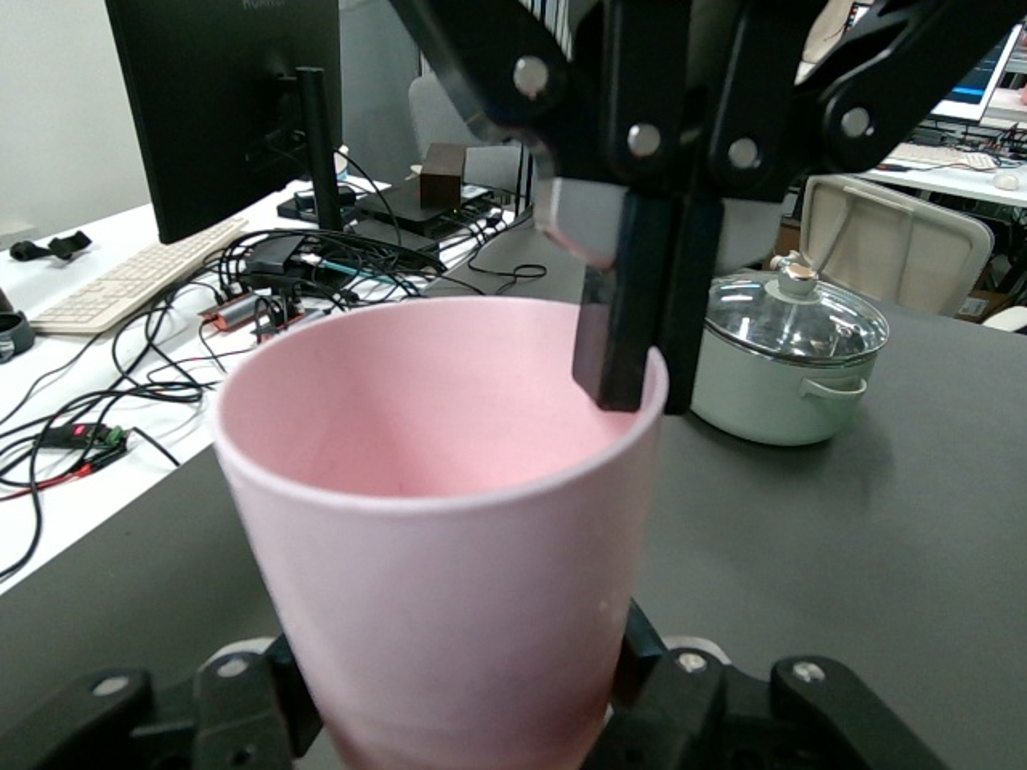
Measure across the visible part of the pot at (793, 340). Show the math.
Real size ≈ 21.4 cm
Edge pixels: (777, 443), (806, 268)
Size in the image = √((806 - 777)² + (443 - 268)²) = 177 px
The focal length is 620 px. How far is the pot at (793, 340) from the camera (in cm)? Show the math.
Depth = focal length × real size / size in the image = 620 × 21.4 / 177 = 75.0 cm
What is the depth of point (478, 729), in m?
0.096
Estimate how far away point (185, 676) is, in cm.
49.6
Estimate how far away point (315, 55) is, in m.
0.993
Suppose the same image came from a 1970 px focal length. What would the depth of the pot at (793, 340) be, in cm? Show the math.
Depth = focal length × real size / size in the image = 1970 × 21.4 / 177 = 238.2 cm
